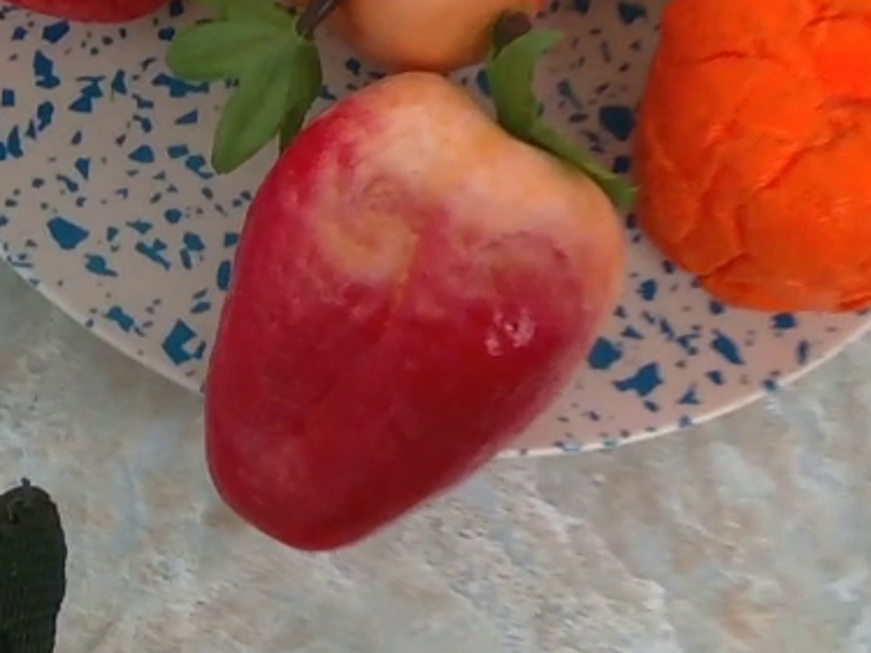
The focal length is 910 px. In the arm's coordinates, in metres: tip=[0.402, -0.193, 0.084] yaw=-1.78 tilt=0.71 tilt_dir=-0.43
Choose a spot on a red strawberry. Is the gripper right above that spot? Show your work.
Red strawberry: pixel (409, 310)
Where the gripper would land: (438, 501)
Offset right in the picture ≈ -0.006 m
Offset up in the picture ≈ 0.026 m
Picture right, in the arm's axes = (cos(yaw), sin(yaw)) = (cos(-1.78), sin(-1.78)) = (-0.208, -0.978)
Picture up, in the arm's axes = (-sin(yaw), cos(yaw)) = (0.978, -0.208)
Move = offset right * picture right + offset up * picture up = -0.006 * (-0.208, -0.978) + 0.026 * (0.978, -0.208) = (0.027, 0.000) m
Goal = tip + move = (0.402, -0.193) + (0.027, 0.000) = (0.429, -0.193) m
Distance to move = sqrt(0.027^2 + 0.000^2) = 0.027 m
Lined up (within 0.02 m)? 0.027 >= 0.02, so no
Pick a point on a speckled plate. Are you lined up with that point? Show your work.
Speckled plate: pixel (26, 135)
Where the gripper would land: (438, 501)
Offset right in the picture ≈ -0.072 m
Offset up in the picture ≈ 0.063 m
Picture right, in the arm's axes = (cos(yaw), sin(yaw)) = (cos(-1.78), sin(-1.78)) = (-0.208, -0.978)
Picture up, in the arm's axes = (-sin(yaw), cos(yaw)) = (0.978, -0.208)
Move = offset right * picture right + offset up * picture up = -0.072 * (-0.208, -0.978) + 0.063 * (0.978, -0.208) = (0.077, 0.057) m
Goal = tip + move = (0.402, -0.193) + (0.077, 0.057) = (0.479, -0.136) m
Distance to move = sqrt(0.077^2 + 0.057^2) = 0.096 m
Lined up (within 0.02 m)? 0.096 >= 0.02, so no
